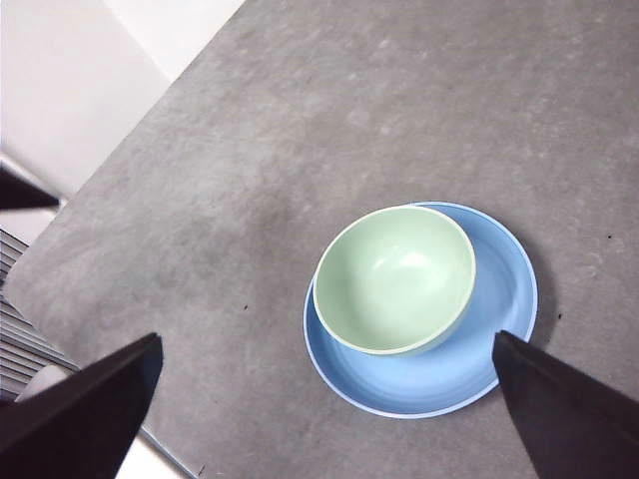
As seen in the frame, on which horizontal side of the bowl at (393, 281) are the fingertips?
left
quick one: in the image, would the bowl at (393, 281) go down or up to get to the blue plate at (437, 381)?
down
Which sideways direction is toward the blue plate at (437, 381) for the gripper, left or right?
right
Would 90 mm of travel straight ahead put the fingertips short of the blue plate at (437, 381)? (Y/N)
Y
